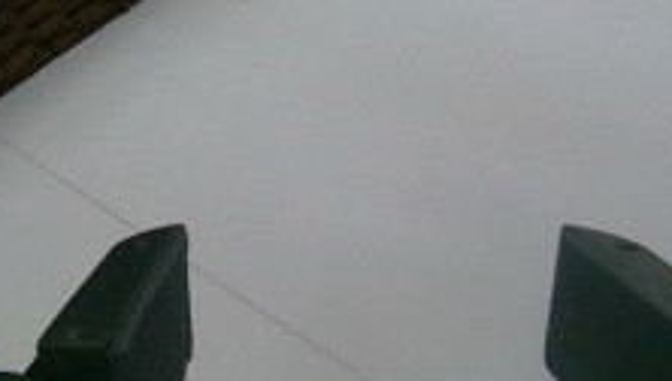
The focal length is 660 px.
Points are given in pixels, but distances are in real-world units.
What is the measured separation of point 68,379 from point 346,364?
0.482 ft

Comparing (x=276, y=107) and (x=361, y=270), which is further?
(x=276, y=107)

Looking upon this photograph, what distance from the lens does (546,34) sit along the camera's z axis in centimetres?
30.6

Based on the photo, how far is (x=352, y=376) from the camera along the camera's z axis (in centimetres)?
20.4

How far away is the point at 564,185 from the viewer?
0.243m

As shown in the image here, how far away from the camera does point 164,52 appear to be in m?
0.352

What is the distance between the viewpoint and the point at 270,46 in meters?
0.339

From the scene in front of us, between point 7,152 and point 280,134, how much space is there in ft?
0.452

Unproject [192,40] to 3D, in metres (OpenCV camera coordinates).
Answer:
(-0.077, -0.080, 0.356)

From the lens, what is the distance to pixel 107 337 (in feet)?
0.230

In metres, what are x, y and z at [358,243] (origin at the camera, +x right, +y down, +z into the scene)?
(0.008, 0.020, 0.241)

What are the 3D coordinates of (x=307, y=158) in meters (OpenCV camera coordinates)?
(-0.012, -0.013, 0.277)

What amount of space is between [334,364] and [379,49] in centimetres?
16.8

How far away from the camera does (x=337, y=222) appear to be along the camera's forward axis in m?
0.250

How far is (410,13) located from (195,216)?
15.3 centimetres

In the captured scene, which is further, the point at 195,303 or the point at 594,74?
the point at 594,74

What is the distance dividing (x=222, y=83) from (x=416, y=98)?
97 mm

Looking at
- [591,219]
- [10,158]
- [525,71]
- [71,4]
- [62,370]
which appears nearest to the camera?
[62,370]

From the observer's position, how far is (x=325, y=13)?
0.350m

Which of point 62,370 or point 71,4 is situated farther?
point 71,4

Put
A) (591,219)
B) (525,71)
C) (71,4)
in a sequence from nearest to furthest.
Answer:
1. (591,219)
2. (525,71)
3. (71,4)

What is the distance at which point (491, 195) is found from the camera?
24.6cm

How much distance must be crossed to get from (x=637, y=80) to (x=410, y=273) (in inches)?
5.14
